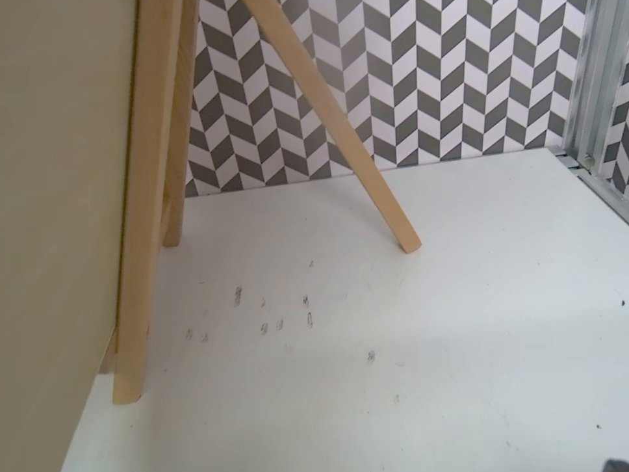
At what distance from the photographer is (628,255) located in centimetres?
32.9

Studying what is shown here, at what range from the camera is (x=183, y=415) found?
24.4 centimetres

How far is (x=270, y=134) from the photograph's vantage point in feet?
1.439

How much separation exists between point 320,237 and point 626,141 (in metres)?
0.322

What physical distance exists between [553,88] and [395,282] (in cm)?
29.0

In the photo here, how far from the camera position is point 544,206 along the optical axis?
386mm

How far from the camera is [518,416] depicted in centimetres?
22.5

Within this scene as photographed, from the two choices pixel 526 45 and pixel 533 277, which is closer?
pixel 533 277

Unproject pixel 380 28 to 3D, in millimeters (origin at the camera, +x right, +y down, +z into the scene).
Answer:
(63, -180, 404)

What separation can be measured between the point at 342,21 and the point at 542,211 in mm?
240

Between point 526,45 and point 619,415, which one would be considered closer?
point 619,415

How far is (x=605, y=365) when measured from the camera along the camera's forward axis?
24.8 centimetres

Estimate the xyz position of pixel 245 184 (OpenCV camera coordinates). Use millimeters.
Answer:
(-70, -50, 461)

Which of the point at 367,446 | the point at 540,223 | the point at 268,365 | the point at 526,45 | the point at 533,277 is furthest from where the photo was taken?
the point at 526,45

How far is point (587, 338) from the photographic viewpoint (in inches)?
10.45

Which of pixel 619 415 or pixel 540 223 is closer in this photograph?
pixel 619 415

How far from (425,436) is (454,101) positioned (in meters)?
0.332

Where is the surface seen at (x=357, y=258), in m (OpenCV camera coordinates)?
(0.035, 0.017, 0.347)

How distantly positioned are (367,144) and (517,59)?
0.168 m

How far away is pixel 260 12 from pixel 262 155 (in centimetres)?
21.7

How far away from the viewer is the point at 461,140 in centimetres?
47.1

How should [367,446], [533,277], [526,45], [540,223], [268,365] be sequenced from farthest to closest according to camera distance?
[526,45] > [540,223] > [533,277] > [268,365] > [367,446]

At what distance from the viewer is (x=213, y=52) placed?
1.291 ft
